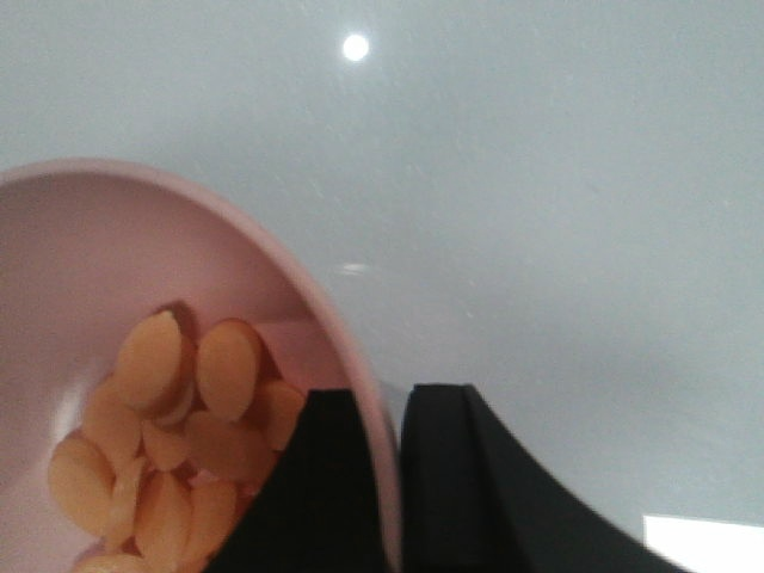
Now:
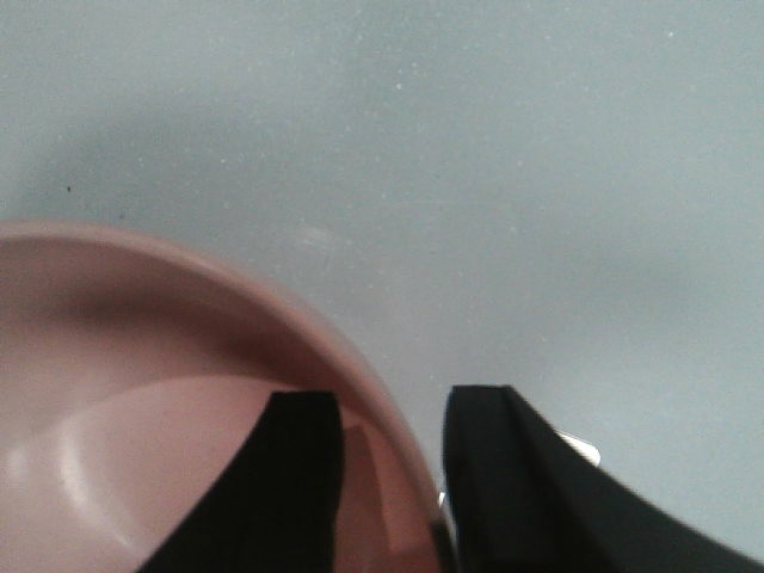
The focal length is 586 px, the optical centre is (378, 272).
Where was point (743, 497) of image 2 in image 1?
[609, 449]
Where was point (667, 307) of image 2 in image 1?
[483, 308]
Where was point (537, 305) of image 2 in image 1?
[386, 340]
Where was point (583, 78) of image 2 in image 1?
[363, 165]
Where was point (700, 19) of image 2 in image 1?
[428, 97]
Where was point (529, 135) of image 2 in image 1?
[339, 217]
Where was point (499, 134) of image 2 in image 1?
[318, 223]
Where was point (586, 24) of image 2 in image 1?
[352, 129]
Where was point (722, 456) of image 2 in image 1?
[576, 418]
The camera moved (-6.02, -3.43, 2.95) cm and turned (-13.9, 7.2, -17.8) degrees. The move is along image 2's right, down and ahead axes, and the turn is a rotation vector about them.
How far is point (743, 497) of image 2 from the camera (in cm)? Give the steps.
In image 1: (609, 449)
Lens distortion: small
With the camera's turn undone = (609, 449) rotated by (13.9, -7.2, 17.8) degrees = (481, 346)
Parallax in x = 481 - 743 = -262 px
Pixels from centre = 481 - 378 = 103 px
Depth = (focal length * move right - pixels from centre * move ahead) / parallax = (586 * (-6.02) - 103 * 2.95) / (-262) = (-3527.72 - 303.85) / (-262) = -3831.57 / (-262) = 14.6 cm
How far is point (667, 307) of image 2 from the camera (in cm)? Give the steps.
In image 1: (483, 308)
Lens distortion: small
With the camera's turn undone = (483, 308) rotated by (13.9, -7.2, 17.8) degrees = (416, 186)
Parallax in x = 416 - 667 = -251 px
Pixels from centre = 416 - 378 = 38 px
Depth = (focal length * move right - pixels from centre * move ahead) / parallax = (586 * (-6.02) - 38 * 2.95) / (-251) = (-3527.72 - 112.1) / (-251) = -3639.82 / (-251) = 14.5 cm
